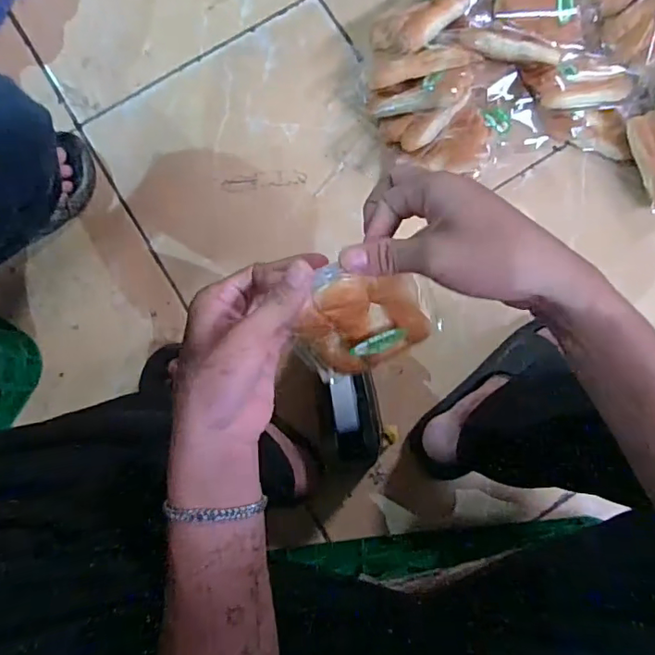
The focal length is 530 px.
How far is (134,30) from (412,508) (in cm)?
79.9

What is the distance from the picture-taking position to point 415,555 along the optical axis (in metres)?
0.626

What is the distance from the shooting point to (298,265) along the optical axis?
321 mm

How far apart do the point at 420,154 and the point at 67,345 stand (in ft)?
1.776

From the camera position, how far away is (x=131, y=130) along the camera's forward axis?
2.566 feet

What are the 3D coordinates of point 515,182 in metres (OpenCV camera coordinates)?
(0.275, -0.210, 0.752)

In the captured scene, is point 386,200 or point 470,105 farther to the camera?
point 470,105

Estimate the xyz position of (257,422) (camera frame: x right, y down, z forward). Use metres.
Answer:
(-0.044, 0.061, 0.346)

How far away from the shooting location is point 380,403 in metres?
0.715

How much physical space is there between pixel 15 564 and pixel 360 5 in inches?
31.96

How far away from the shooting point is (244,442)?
1.109 ft

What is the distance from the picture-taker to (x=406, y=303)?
387mm

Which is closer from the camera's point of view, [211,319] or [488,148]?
[211,319]

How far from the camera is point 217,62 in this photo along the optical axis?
79.4 cm

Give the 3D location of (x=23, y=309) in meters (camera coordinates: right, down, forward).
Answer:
(-0.420, -0.025, 0.768)

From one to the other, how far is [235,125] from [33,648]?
0.652 meters

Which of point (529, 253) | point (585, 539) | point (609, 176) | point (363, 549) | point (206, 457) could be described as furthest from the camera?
point (609, 176)

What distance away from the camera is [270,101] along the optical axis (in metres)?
0.777

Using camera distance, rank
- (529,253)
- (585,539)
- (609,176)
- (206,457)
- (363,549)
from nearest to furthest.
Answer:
(529,253), (206,457), (585,539), (363,549), (609,176)

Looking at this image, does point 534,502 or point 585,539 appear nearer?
point 585,539

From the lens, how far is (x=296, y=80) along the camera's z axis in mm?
776

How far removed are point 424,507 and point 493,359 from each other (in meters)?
0.218

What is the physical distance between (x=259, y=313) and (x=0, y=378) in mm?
523
